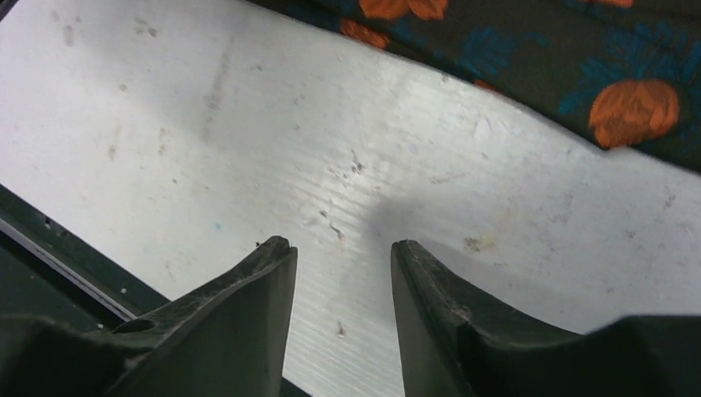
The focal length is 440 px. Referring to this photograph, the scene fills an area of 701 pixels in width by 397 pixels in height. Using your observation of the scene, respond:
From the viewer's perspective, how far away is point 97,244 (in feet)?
0.817

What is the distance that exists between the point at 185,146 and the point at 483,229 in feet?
0.481

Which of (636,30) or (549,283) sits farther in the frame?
(549,283)

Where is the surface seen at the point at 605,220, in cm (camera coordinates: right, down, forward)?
(8.6, 0.7, 14.5)

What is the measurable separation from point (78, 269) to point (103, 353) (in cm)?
26.1

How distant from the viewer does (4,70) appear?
0.880 feet

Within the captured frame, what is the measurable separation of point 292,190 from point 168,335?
0.131 meters

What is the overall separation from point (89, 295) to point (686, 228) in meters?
0.291

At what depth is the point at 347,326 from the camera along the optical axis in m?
0.189

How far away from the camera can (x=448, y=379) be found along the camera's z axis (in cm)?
6.5

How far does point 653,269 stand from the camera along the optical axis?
0.141m

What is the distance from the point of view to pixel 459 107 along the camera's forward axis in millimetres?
160

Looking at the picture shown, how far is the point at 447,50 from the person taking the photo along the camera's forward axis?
153 mm

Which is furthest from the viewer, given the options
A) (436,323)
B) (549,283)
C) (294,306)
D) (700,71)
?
(294,306)

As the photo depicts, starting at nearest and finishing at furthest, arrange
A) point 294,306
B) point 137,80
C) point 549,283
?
1. point 549,283
2. point 294,306
3. point 137,80

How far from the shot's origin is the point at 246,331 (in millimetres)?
80

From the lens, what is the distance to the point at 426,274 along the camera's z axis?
104mm

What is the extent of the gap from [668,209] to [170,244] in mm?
215

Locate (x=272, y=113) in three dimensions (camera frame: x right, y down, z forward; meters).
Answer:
(-0.035, -0.038, 0.193)

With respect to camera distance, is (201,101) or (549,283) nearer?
(549,283)

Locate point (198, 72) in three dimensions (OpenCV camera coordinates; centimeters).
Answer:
(-7.3, -6.0, 20.7)

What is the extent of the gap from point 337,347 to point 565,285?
0.318 ft
